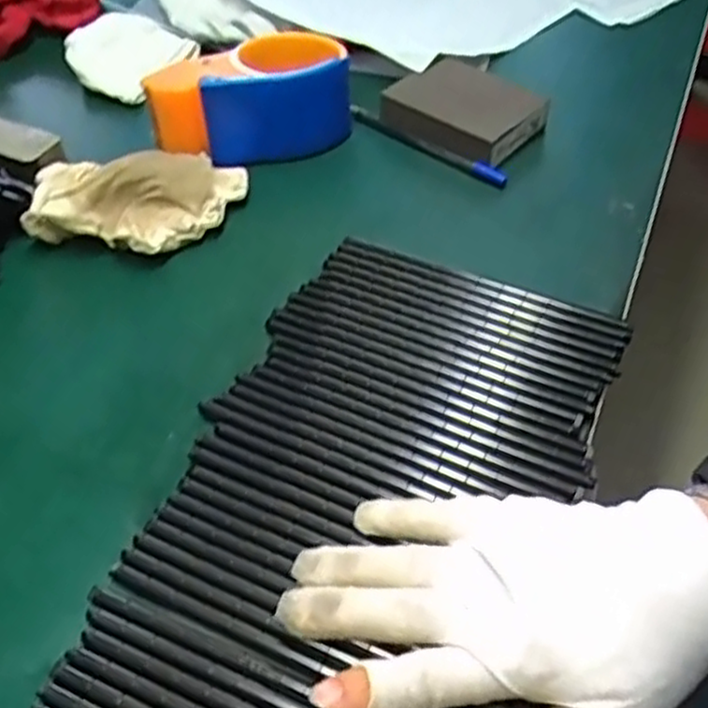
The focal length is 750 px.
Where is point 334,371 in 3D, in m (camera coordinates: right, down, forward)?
(-0.010, 0.009, 0.387)

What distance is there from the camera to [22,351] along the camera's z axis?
0.407 m

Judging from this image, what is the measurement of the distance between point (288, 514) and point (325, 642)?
0.061 meters

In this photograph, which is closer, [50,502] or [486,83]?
[50,502]

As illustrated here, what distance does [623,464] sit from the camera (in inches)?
79.99

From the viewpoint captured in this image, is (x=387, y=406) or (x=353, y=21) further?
(x=353, y=21)

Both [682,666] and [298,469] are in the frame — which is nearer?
[682,666]

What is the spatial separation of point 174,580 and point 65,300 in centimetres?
19.2

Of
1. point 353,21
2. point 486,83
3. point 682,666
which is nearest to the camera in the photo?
point 682,666

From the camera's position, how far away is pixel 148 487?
35.1cm

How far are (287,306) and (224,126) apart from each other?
15.5cm

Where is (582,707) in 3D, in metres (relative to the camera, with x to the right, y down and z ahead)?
(0.080, 0.124, 0.262)

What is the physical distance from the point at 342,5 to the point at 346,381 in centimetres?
57.7

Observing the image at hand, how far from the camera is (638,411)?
1.961m

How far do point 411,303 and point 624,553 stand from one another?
18.3cm

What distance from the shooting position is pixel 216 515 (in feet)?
1.105

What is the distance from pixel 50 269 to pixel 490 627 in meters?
0.330

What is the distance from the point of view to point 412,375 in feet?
1.262

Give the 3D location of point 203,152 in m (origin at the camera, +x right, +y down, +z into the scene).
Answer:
(-0.100, -0.133, 0.496)

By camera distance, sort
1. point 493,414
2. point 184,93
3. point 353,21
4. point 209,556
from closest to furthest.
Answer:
point 209,556 → point 493,414 → point 184,93 → point 353,21

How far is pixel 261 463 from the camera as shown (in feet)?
1.160

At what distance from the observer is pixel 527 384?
379 mm

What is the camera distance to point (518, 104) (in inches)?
21.33
